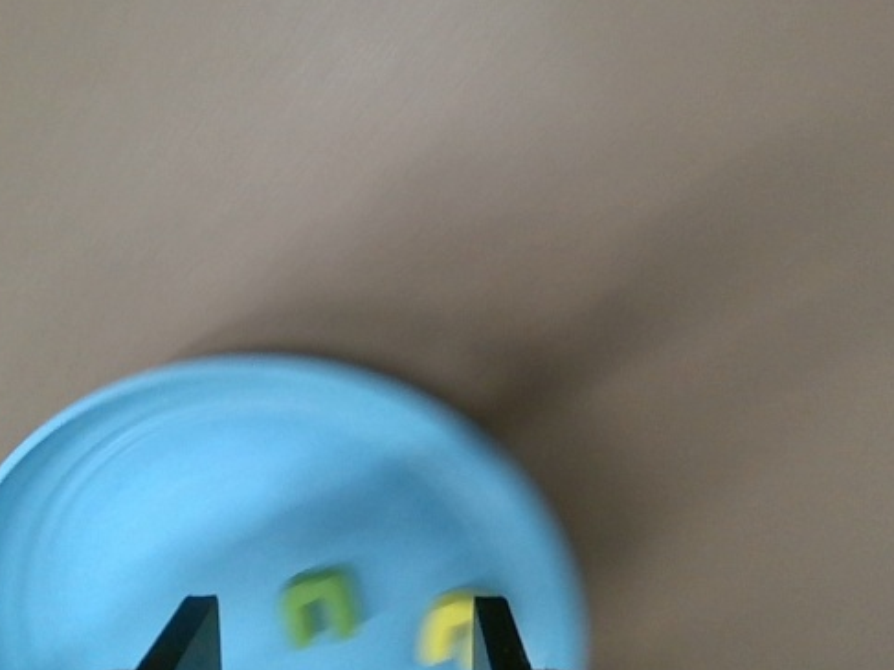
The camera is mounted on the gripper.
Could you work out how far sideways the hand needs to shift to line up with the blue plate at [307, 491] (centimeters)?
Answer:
left by 1.6cm
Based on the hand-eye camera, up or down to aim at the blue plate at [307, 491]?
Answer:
up
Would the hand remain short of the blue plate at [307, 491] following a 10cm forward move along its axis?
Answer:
no
